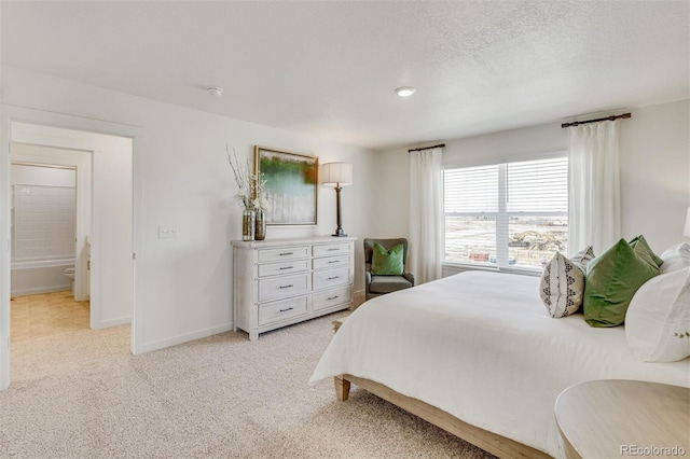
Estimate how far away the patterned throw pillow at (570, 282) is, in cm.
176.3
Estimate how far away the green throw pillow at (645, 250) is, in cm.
192.8
